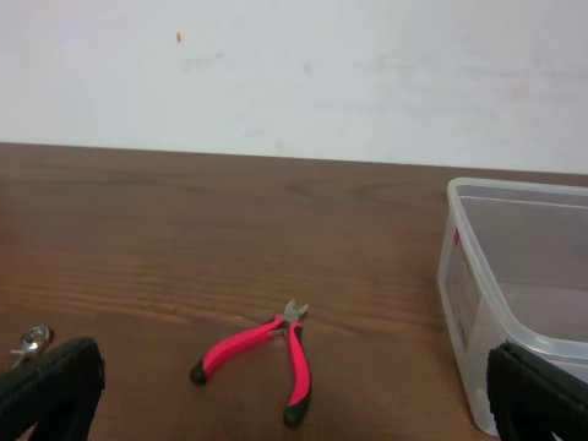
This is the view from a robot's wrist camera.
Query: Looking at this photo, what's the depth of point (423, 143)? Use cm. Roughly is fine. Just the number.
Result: 58
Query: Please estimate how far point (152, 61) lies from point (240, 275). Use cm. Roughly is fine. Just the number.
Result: 35
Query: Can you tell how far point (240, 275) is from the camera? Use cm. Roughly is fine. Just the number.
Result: 37
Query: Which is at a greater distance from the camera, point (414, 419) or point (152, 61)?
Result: point (152, 61)
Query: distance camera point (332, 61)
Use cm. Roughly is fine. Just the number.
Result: 53
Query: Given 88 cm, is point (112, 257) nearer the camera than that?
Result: yes
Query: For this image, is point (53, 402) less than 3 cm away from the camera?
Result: no
